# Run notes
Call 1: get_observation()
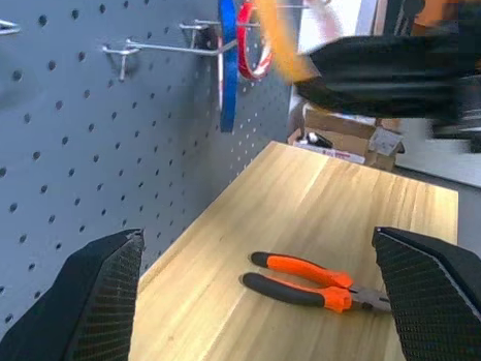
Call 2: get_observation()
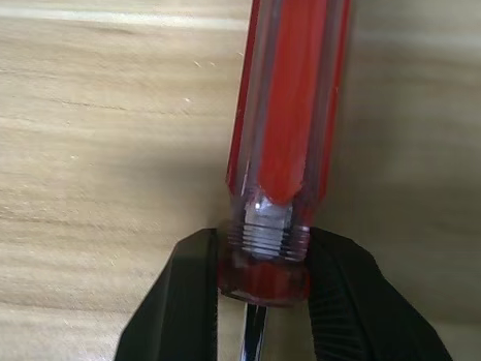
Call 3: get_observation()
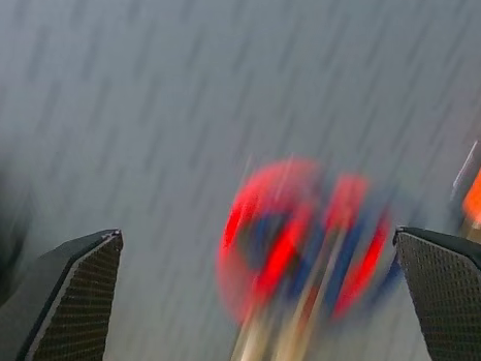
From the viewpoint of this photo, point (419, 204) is 26.8cm away.
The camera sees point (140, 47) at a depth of 20.3cm.
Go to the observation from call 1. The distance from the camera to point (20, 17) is 20.3cm.
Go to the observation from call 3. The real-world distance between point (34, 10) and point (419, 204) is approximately 24.6cm.
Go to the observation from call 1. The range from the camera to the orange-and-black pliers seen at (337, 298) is 37.3cm.
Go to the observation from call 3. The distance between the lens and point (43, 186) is 22.7cm.
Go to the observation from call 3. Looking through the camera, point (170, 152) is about 23.0cm away.
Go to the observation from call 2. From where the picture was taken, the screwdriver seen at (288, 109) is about 8.4cm away.
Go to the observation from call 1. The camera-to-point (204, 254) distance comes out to 42.0cm.
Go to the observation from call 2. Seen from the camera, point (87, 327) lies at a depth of 10.1cm.
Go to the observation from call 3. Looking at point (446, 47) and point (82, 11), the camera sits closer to point (82, 11).
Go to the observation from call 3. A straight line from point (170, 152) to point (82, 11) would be 8.2cm long.
